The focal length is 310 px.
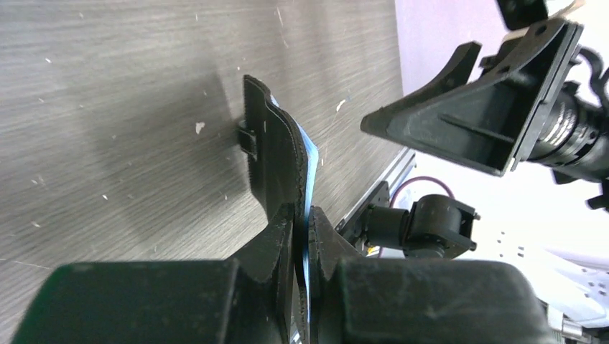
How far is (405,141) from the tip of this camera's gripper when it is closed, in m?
0.097

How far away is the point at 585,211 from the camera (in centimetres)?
57.9

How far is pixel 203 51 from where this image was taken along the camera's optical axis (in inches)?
9.35

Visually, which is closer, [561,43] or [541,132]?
[561,43]

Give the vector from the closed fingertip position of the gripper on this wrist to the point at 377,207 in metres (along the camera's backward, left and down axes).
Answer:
(-0.334, -0.116, 0.034)

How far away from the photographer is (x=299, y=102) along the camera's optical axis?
13.57 inches

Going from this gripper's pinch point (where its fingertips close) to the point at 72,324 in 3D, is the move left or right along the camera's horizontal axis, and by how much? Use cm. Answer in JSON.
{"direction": "left", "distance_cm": 2.0}

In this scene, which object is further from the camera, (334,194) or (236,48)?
(334,194)

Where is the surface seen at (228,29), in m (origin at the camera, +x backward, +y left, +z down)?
(-0.257, 0.063, -0.120)

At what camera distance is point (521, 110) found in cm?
19.6

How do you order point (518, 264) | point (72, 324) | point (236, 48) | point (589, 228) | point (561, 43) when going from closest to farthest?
point (72, 324)
point (561, 43)
point (236, 48)
point (518, 264)
point (589, 228)

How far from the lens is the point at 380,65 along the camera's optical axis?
0.545 metres

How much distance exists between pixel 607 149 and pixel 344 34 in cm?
31.4

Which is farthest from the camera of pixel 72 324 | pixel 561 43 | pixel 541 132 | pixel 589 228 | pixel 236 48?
pixel 589 228

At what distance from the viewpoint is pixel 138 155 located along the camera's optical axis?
0.200m

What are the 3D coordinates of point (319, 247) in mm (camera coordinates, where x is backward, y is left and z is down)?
(-90, -4, 21)

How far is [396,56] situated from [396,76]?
0.040m

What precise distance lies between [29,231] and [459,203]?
438 millimetres

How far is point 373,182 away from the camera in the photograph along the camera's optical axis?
0.532 meters

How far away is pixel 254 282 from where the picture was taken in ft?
0.139

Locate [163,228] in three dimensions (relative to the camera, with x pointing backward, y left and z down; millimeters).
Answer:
(-216, 99, 38)

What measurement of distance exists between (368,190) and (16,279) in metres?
0.443

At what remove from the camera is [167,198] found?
218 millimetres

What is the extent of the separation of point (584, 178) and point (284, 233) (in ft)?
0.924

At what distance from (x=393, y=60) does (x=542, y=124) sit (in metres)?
0.437

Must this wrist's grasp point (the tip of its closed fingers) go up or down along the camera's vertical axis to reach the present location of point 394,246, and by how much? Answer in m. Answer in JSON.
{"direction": "down", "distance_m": 0.088}
